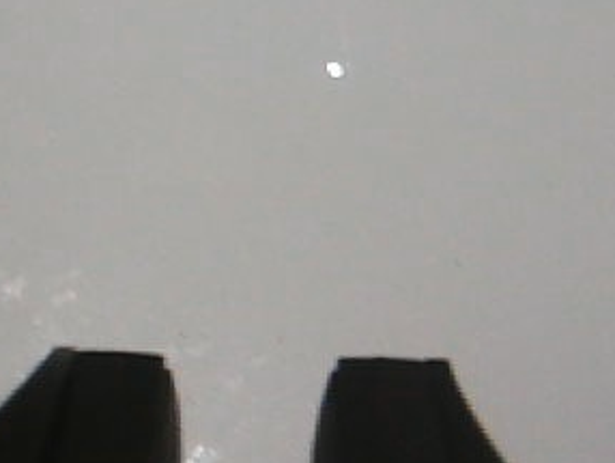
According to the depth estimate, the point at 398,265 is 45 cm from the camera.
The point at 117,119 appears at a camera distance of 52 cm.
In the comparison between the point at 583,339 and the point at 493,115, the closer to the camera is the point at 583,339.
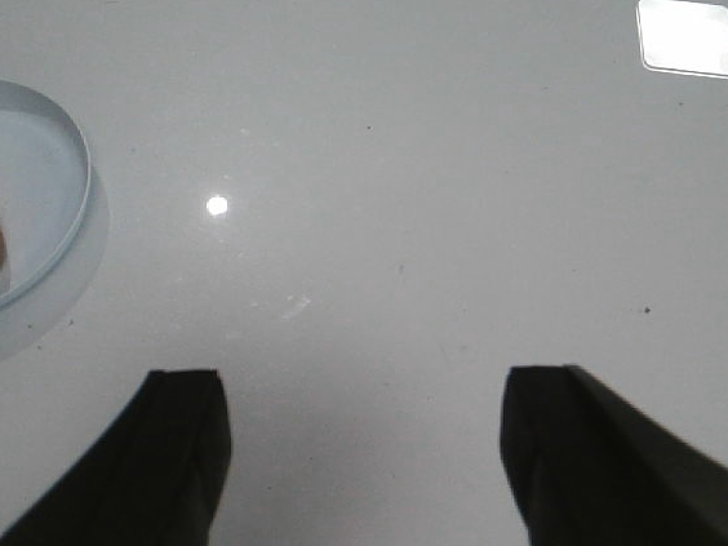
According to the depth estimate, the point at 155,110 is 45 cm from the camera.
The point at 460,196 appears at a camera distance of 42 cm.
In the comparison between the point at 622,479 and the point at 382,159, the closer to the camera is the point at 622,479.
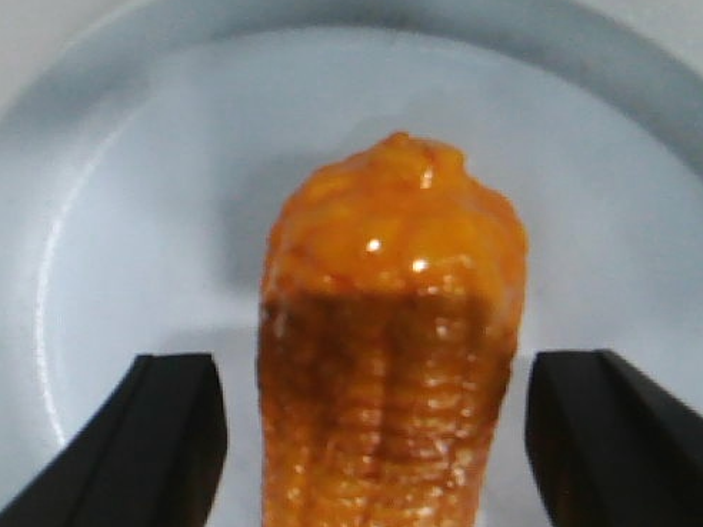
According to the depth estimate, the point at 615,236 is 13 cm from the camera.
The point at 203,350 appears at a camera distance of 16 cm.
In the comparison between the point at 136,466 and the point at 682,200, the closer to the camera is the point at 136,466.
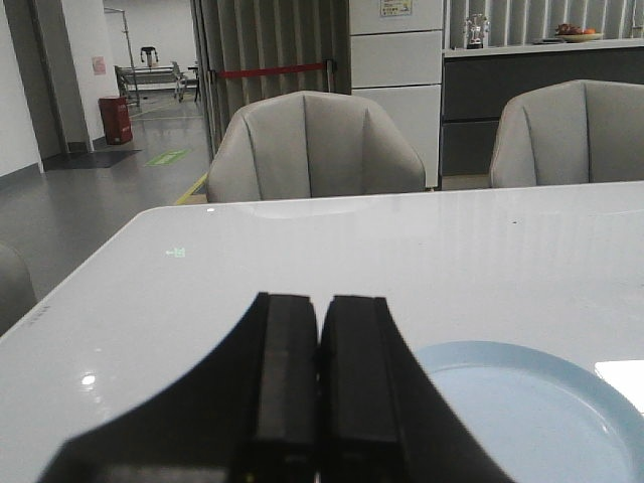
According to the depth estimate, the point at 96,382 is 43 cm from the camera.
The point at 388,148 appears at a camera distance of 110 cm.
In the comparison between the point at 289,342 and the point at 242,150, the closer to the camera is the point at 289,342.
